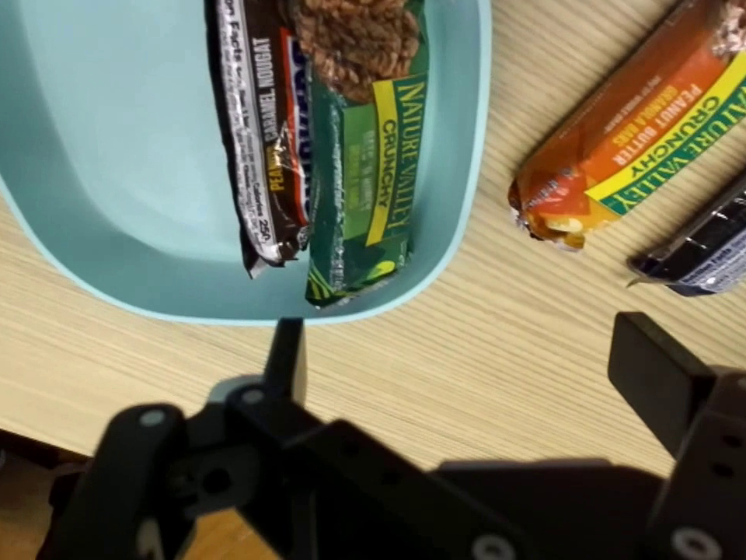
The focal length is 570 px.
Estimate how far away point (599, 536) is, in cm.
8.3
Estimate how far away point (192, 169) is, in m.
0.250
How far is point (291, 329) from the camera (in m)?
0.147
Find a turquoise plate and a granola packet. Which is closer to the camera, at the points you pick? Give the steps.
Turquoise plate: at (78, 72), depth ≈ 22.6 cm
Granola packet: at (728, 47), depth ≈ 18.5 cm
Compare the depths: 18.5 < 22.6
Closer to the camera: granola packet
